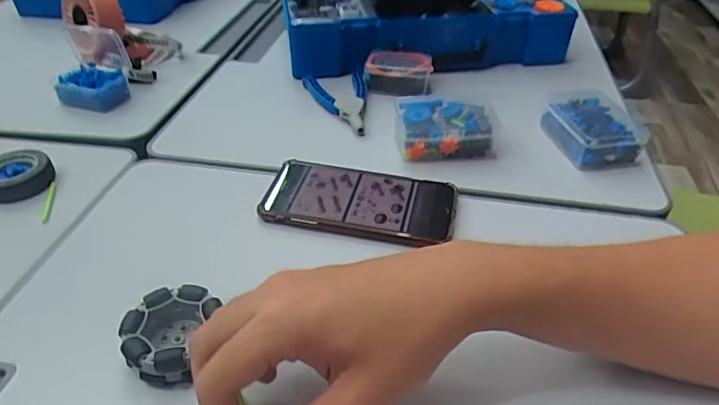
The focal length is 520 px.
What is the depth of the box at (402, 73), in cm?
62.2
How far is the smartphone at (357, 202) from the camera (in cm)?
44.4
